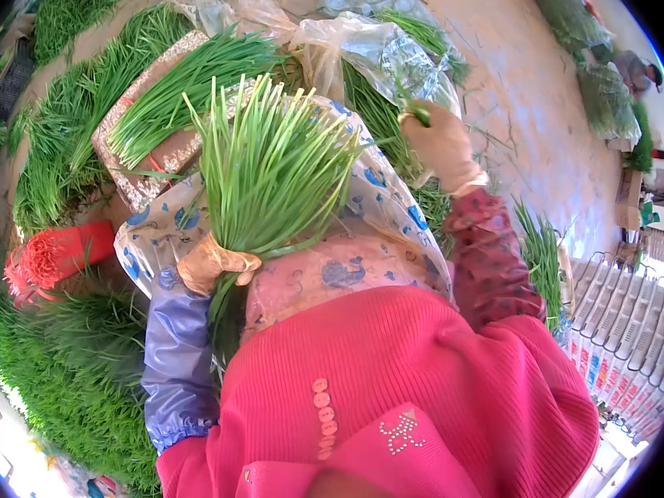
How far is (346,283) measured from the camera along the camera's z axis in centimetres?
28.6

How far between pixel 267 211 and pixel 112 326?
0.71m

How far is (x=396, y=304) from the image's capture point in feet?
0.73

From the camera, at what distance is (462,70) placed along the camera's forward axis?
774mm

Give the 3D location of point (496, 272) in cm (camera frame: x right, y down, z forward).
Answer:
(20.4, 2.9, 26.7)

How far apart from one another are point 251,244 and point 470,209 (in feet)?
0.90

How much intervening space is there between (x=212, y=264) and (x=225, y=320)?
0.11m

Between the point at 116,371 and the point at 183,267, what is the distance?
17.93 inches

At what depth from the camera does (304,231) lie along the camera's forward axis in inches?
13.79

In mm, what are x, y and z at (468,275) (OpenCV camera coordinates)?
(177, 35, 296)

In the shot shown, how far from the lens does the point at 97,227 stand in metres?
0.62

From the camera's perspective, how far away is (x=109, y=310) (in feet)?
1.73

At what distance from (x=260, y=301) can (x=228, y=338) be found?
4.79 inches

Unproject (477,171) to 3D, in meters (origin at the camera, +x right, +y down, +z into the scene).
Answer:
(0.186, -0.097, 0.276)

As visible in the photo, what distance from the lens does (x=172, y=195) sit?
404mm

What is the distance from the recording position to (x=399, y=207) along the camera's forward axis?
1.254 feet

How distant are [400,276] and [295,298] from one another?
0.13m

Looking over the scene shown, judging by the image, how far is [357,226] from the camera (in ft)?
1.24
